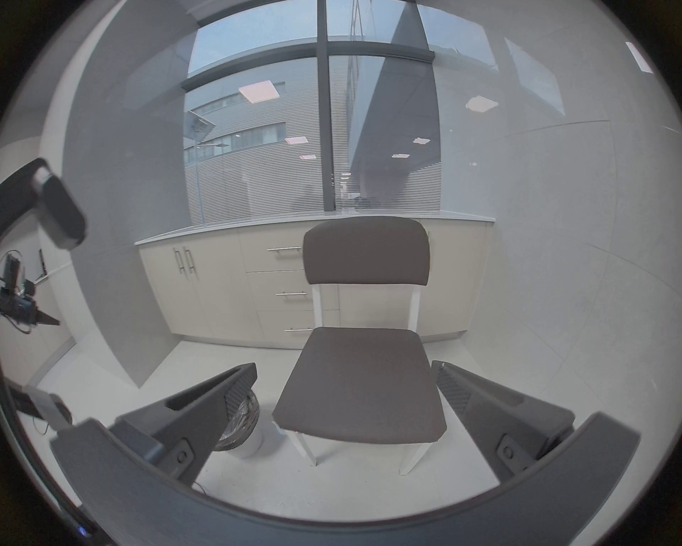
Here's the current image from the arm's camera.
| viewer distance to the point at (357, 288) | 885 millimeters |
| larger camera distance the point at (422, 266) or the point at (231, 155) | the point at (231, 155) |
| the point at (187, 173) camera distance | 1139 millimeters |
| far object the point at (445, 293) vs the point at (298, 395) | the point at (445, 293) |
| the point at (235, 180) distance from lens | 1237 millimeters |
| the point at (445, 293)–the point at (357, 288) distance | 472 millimeters |
